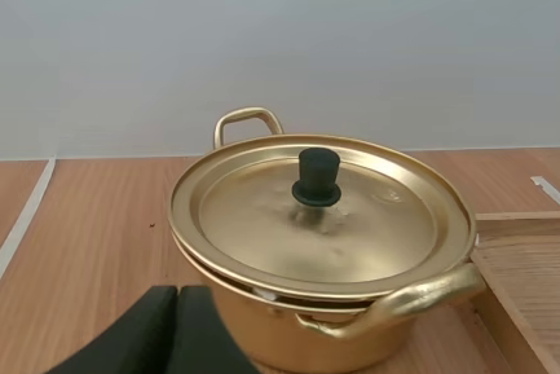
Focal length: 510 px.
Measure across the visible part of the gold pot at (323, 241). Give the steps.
Actual span ≈ 18.7 cm
Edges: (235, 111), (402, 344)
Span in the image = √((402 − 235)² + (344 − 111)²) = 287 px
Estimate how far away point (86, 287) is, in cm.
33.4
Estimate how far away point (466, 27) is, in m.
0.44
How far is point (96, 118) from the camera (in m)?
0.47
